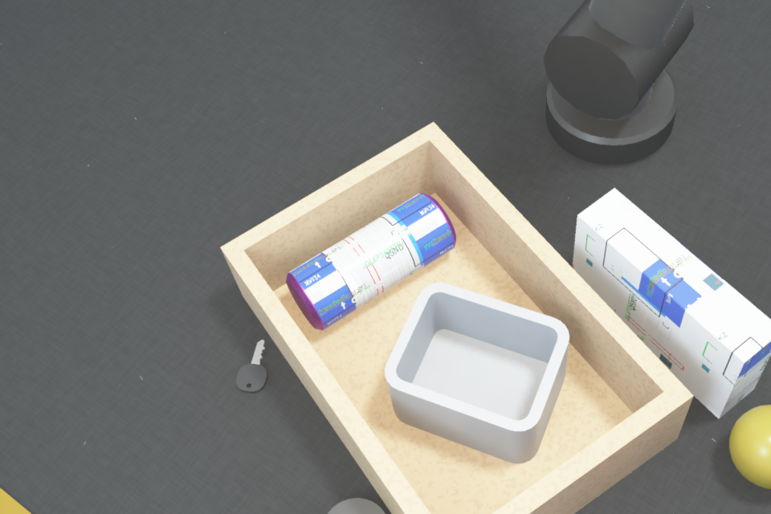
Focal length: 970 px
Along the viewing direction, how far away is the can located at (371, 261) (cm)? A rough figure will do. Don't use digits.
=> seventy-five centimetres
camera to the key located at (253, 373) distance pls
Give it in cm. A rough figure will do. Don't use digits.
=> seventy-seven centimetres
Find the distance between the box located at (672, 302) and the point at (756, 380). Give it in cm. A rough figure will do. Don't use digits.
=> ten centimetres
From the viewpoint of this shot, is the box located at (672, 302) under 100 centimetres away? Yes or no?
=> yes
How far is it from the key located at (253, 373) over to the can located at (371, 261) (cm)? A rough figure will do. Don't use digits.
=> thirteen centimetres
